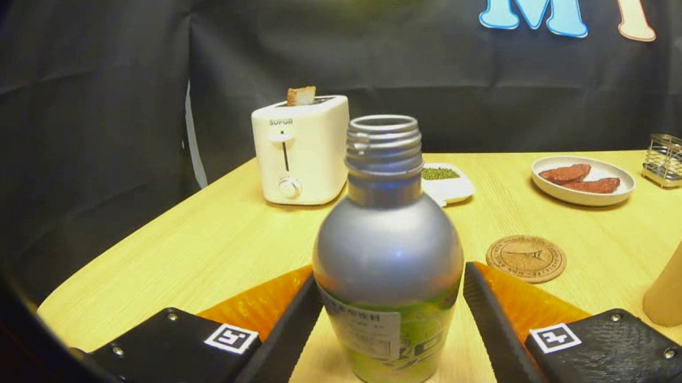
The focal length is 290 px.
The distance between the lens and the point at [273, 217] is 40 cm.
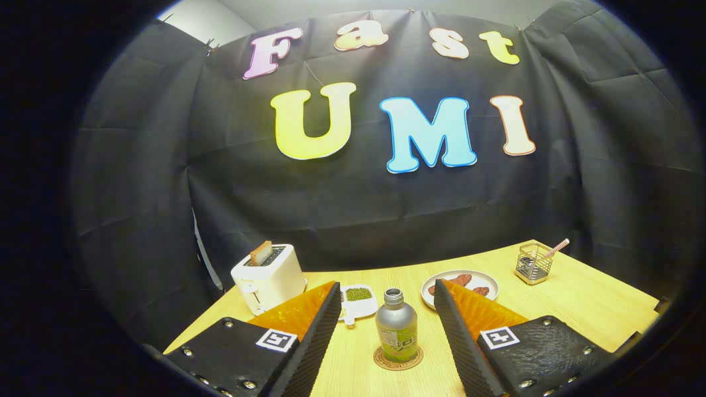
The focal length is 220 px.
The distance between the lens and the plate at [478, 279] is 48 cm.
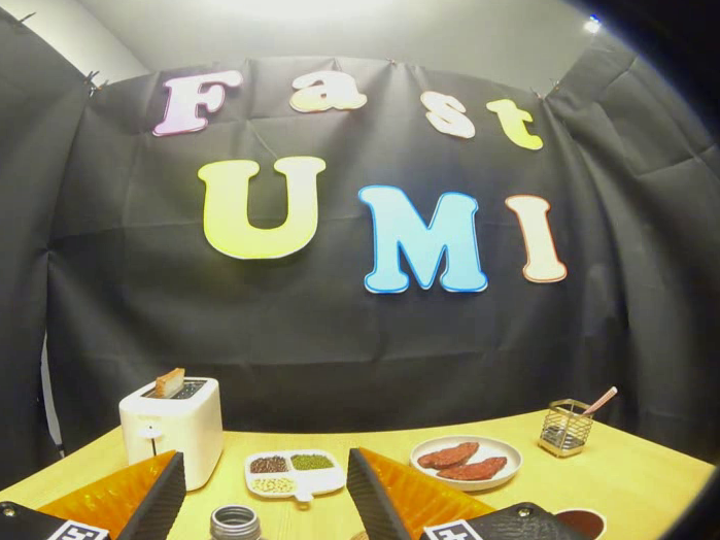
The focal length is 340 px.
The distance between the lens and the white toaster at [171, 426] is 33 cm.
